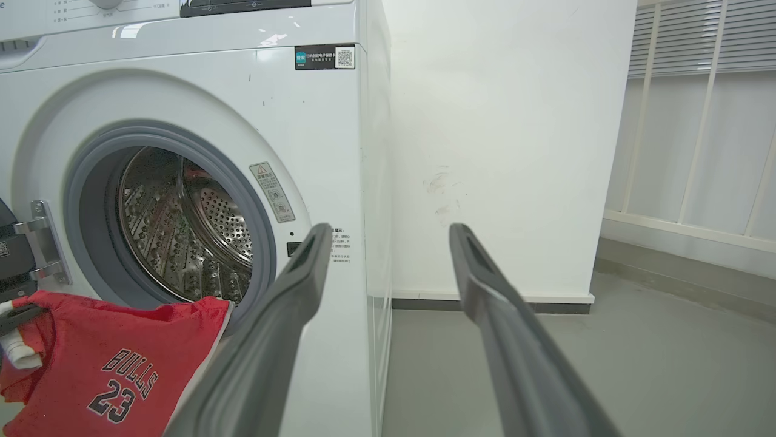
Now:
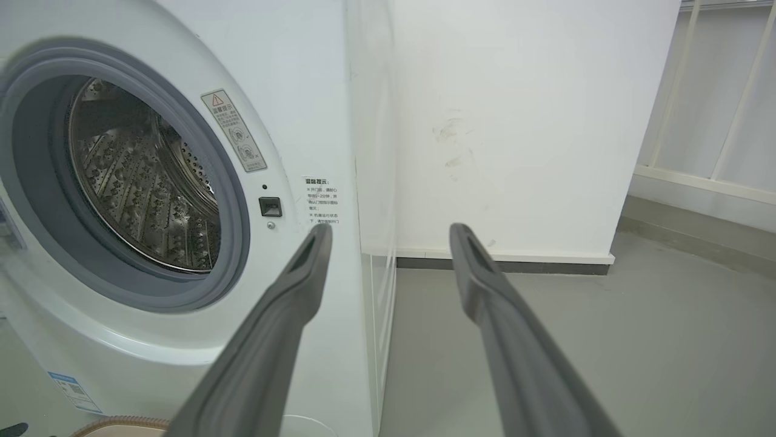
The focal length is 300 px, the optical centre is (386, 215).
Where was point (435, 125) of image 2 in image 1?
[426, 178]
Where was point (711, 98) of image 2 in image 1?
[670, 152]
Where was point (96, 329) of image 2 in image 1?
hidden
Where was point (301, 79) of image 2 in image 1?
[327, 158]
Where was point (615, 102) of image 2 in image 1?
[579, 159]
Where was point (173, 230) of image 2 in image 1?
[190, 271]
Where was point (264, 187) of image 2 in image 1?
[291, 234]
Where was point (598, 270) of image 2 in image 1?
[580, 309]
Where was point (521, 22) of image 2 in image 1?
[495, 95]
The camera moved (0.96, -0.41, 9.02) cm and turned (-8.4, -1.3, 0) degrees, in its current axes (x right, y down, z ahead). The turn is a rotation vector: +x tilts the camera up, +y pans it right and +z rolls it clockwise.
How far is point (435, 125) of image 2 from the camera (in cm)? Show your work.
In image 1: (426, 178)
Lens distortion: small
Corrected for the turn = (426, 178) rotated by (8.4, 1.3, 0) degrees = (434, 132)
Disparity in y = 132 - 125 = 7 px, too small to triangulate
Depth by eye ≈ 84.8 cm
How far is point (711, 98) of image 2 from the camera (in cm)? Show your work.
In image 1: (670, 152)
Lens distortion: too large to triangulate
Depth by eye ≈ 104.8 cm
